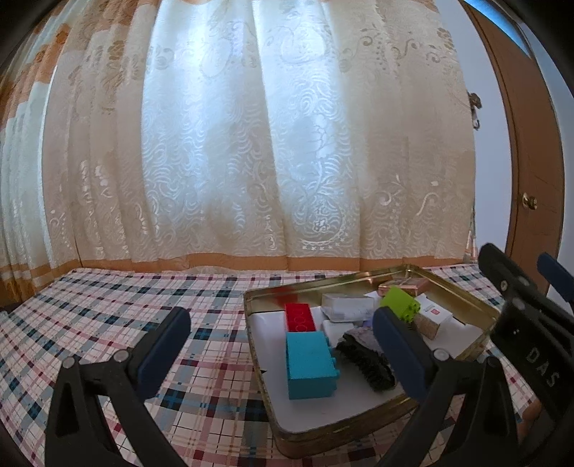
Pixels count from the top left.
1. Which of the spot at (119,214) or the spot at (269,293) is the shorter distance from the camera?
the spot at (269,293)
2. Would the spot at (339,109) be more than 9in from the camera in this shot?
yes
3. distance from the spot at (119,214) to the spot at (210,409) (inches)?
17.9in
